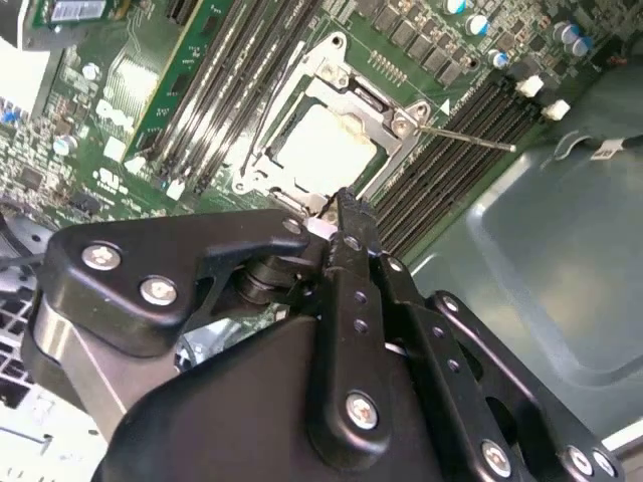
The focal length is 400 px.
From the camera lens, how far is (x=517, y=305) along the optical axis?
178 millimetres

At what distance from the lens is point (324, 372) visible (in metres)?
0.068

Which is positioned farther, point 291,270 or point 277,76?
point 277,76

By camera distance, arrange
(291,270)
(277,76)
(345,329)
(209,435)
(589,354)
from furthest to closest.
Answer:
(277,76)
(589,354)
(291,270)
(345,329)
(209,435)

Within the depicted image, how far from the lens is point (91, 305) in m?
0.064

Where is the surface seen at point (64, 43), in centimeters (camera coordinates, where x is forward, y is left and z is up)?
(15.8, 10.2, 7.8)

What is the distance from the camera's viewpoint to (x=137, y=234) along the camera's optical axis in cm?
7.9

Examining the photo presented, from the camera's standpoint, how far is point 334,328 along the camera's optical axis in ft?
0.257

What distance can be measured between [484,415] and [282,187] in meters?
0.173

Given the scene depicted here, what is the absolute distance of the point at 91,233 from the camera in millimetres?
73

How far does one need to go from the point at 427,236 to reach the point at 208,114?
0.147 meters

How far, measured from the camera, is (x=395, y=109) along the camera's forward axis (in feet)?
0.675

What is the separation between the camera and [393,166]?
22.5 cm

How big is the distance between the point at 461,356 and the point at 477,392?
10 millimetres

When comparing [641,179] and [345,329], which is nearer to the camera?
[345,329]

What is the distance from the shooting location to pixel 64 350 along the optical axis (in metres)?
0.068

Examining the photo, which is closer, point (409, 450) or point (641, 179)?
point (409, 450)

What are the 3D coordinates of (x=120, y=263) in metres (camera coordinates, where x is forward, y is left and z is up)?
(0.070, 0.035, -0.004)

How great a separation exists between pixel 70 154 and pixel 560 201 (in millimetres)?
259

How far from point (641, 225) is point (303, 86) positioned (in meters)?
0.158

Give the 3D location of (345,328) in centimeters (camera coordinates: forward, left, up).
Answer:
(7.9, -0.5, -1.8)

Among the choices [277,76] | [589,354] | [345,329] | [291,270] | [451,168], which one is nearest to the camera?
[345,329]

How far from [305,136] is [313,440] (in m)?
0.172
